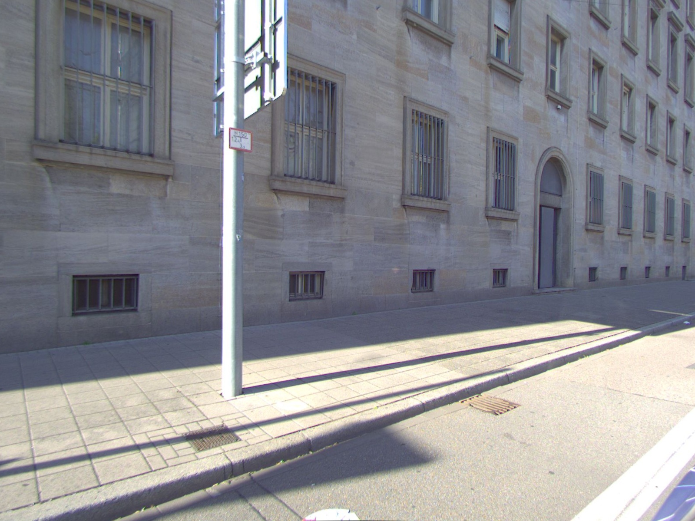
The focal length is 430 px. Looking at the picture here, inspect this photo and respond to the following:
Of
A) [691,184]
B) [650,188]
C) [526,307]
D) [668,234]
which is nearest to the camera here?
[526,307]

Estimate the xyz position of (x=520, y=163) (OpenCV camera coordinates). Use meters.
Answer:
(5.48, -2.82, 12.74)

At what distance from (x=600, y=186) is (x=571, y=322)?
10298 mm

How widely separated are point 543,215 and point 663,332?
6.49 metres

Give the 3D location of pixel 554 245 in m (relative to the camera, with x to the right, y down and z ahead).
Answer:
(7.54, -0.50, 14.71)

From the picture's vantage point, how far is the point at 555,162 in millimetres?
14652

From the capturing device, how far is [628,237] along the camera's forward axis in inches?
724

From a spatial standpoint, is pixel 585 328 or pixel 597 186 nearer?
pixel 585 328

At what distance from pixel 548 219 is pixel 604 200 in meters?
3.86

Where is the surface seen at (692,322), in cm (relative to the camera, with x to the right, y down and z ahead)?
(832, 140, 978)

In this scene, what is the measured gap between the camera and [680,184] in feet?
76.0

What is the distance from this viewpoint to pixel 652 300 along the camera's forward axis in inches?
505

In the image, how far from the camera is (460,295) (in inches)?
439

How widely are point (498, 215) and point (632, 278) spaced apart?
11.1 meters

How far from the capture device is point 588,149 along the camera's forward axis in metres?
15.8

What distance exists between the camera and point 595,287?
16103 mm

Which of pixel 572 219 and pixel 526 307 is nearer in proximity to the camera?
pixel 526 307

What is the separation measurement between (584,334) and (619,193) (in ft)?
43.0

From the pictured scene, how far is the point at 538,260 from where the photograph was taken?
537 inches

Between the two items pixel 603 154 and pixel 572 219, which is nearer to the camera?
pixel 572 219

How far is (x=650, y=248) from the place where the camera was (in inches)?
797

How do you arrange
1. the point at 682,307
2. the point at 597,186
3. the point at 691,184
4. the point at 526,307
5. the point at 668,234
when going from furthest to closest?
the point at 691,184, the point at 668,234, the point at 597,186, the point at 682,307, the point at 526,307

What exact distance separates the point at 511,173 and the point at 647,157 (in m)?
12.2
